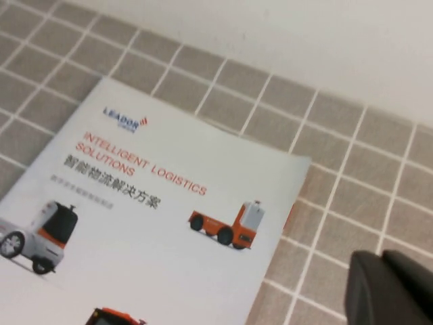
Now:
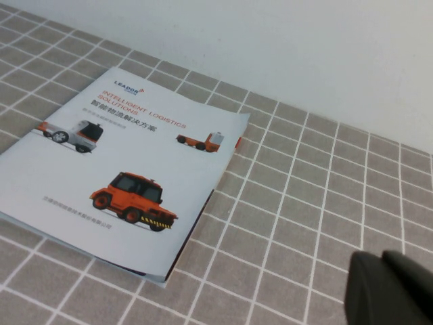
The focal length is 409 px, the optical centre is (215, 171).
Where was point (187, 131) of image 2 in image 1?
[206, 201]
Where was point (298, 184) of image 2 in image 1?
hidden
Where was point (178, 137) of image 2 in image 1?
[193, 218]
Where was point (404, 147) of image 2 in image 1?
out of view
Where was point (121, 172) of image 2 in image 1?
[96, 310]
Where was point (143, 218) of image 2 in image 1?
out of view
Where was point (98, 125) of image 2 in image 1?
[71, 209]
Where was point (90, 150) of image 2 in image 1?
[53, 267]
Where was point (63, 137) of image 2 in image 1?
[17, 243]
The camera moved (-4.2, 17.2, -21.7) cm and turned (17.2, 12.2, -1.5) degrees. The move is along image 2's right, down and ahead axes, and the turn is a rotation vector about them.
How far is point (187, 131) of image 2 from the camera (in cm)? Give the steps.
Match in image 1: (206, 201)
Lens distortion: small
With the camera's turn undone = (206, 201) rotated by (-17.2, -12.2, 1.5) degrees = (110, 333)
Parallax in y = 333 − 131 = 202 px
Pixels from centre = 333 − 171 = 162 px
Depth = (focal length × move down − pixels from centre × move ahead) ÷ parallax = (409 × 17.2 − 162 × (-21.7)) ÷ 202 = (7034.8 − (-3515.4)) ÷ 202 = 10550.2 ÷ 202 = 52.2 cm
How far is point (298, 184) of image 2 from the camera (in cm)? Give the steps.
Match in image 1: hidden, so can't triangulate
Depth ≈ 50.4 cm
